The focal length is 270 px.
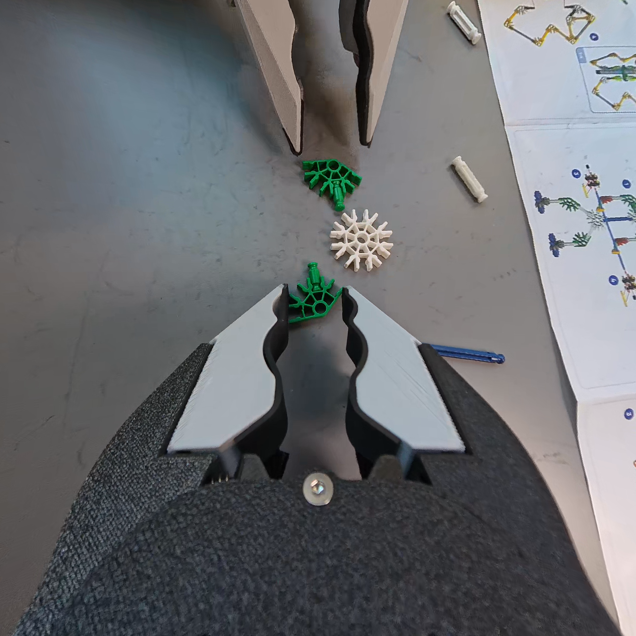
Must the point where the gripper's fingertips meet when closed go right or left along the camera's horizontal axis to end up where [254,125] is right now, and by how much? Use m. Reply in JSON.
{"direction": "left", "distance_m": 0.041}

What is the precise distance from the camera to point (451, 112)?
186 mm

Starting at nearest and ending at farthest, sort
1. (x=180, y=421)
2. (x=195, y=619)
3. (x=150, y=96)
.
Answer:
(x=195, y=619) → (x=180, y=421) → (x=150, y=96)

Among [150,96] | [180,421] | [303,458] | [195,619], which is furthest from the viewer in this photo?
[150,96]

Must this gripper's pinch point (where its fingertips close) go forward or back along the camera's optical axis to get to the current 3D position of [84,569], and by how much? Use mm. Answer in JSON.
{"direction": "back", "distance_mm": 108}

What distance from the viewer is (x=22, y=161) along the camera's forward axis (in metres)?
0.15

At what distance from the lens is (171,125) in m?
0.17

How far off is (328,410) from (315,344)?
3.8 centimetres

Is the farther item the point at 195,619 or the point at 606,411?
the point at 606,411

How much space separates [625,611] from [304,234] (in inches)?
10.79

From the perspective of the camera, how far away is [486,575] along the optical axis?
42 millimetres

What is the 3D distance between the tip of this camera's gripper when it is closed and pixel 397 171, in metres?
0.10

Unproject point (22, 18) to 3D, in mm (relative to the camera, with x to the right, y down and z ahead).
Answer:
(-186, -189, 168)

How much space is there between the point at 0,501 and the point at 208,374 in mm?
146

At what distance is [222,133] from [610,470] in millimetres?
310

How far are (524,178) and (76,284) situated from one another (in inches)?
11.31

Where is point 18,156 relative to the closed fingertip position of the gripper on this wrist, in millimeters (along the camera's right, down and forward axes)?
(-174, -79, 2)

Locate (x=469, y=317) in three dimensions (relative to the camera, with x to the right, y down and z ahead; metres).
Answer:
(0.093, -0.001, 0.164)

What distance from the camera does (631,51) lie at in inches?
8.05

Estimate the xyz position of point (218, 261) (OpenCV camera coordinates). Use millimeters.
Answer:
(-58, -33, 156)

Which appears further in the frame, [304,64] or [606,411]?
[304,64]

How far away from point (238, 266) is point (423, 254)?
114 mm

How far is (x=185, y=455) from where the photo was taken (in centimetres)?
6.2

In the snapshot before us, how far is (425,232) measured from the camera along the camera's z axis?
17.0cm

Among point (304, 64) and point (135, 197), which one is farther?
point (304, 64)

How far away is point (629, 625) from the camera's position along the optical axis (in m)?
0.14

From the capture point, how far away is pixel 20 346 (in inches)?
5.50
